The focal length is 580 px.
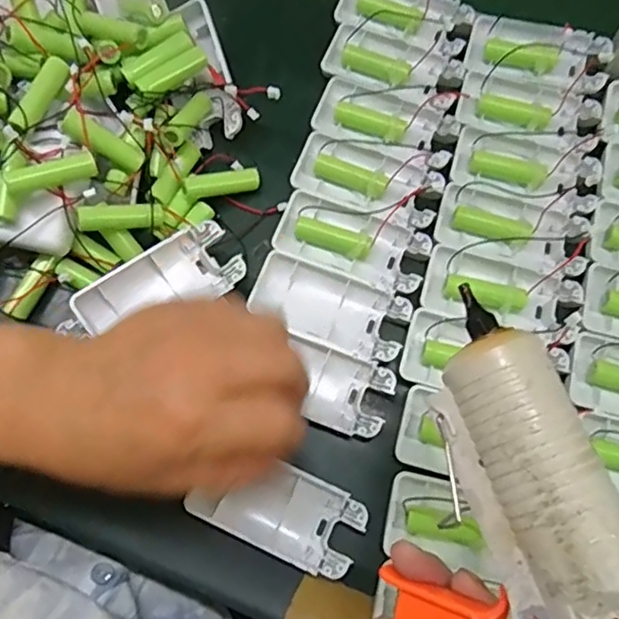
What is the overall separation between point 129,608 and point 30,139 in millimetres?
288

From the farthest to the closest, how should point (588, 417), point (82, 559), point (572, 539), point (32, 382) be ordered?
point (82, 559)
point (588, 417)
point (32, 382)
point (572, 539)

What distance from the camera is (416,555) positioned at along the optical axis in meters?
0.24

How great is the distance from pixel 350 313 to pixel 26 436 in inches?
7.57

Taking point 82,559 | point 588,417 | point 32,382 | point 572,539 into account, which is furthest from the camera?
point 82,559

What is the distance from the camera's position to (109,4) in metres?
0.41

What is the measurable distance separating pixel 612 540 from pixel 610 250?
0.756 ft

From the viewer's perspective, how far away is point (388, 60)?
0.41m

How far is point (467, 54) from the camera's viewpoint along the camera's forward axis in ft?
1.34

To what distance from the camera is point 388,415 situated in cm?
34.7

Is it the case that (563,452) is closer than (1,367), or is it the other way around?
(563,452)

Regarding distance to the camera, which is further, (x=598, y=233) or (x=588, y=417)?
(x=598, y=233)

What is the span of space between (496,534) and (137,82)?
32.4 cm

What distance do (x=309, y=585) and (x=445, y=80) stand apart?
33.7 cm

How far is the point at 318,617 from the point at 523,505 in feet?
0.54

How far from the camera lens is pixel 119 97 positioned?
37.9 centimetres

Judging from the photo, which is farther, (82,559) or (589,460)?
(82,559)

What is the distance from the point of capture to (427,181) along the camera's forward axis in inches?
14.97

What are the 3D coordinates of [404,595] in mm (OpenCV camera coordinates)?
(39, 116, 238)

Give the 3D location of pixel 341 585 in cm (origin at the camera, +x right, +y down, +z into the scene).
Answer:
(1.8, 15.1, 32.0)

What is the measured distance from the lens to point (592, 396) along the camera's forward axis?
33.9 centimetres

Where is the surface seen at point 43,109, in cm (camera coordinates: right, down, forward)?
(-16.0, -12.1, 35.2)

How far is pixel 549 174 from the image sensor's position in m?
0.38
